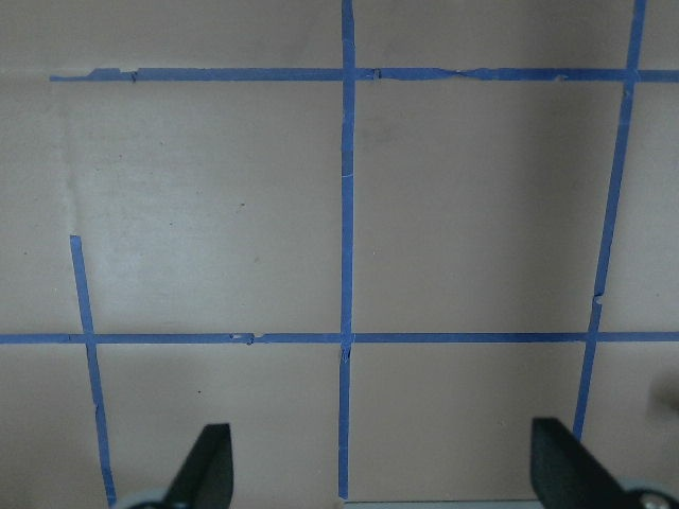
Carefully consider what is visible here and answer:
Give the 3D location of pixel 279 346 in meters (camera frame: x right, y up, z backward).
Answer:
(-0.059, -0.087, -0.475)

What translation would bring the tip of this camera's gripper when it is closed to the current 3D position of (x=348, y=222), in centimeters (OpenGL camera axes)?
(-0.5, 8.8, -28.4)

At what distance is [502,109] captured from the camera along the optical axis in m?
0.420

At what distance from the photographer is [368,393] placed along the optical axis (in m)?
0.491

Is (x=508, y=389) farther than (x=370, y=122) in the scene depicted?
Yes

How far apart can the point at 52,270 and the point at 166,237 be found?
0.365 ft

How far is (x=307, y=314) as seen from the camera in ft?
1.532

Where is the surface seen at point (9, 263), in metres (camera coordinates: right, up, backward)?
(-0.304, -0.007, -0.449)

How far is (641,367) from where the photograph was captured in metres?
0.488

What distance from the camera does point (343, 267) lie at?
0.456 m

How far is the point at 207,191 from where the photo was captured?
1.428ft

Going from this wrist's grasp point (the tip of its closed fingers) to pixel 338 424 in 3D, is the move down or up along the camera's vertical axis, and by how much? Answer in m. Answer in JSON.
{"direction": "down", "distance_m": 0.113}

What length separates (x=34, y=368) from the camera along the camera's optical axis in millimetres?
475

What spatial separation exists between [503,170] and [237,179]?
0.235 metres

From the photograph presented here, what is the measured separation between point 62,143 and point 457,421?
453 millimetres

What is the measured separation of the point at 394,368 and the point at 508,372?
11.4 cm

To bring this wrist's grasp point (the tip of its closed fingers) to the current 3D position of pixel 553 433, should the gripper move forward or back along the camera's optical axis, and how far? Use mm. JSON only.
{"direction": "back", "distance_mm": 27}

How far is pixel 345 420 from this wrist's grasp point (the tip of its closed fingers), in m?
0.355

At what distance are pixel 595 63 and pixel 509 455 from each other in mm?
386

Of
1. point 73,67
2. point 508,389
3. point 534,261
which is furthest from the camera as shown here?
point 508,389

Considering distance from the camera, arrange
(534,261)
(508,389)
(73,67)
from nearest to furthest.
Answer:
(73,67) < (534,261) < (508,389)

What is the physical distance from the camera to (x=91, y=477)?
51.2 centimetres

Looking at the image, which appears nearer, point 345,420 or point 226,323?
point 226,323

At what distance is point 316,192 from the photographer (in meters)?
0.437

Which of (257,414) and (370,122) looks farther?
(257,414)

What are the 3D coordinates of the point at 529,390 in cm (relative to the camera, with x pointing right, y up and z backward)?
(19.0, -13.5, -49.3)

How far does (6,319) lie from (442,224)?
0.417 m
